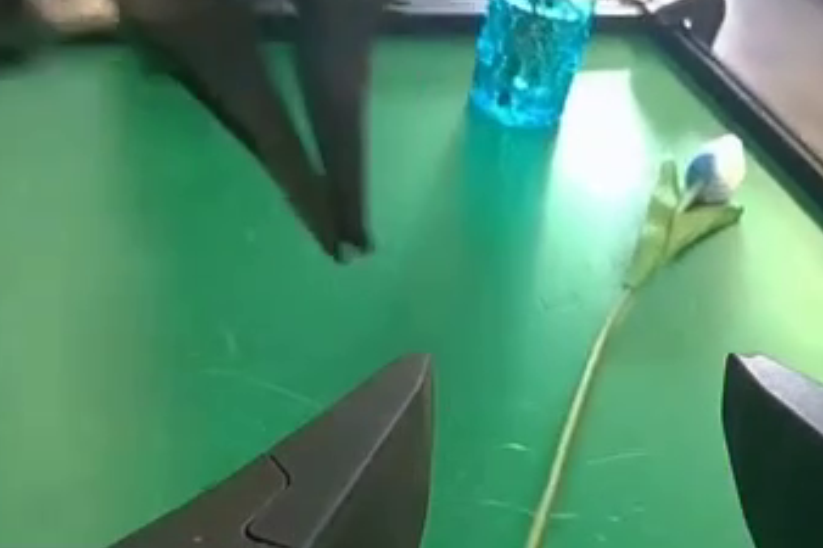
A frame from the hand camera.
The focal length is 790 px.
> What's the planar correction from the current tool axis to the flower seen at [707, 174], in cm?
10.3 cm right and 6.8 cm down
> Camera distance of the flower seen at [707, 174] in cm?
49.2 cm
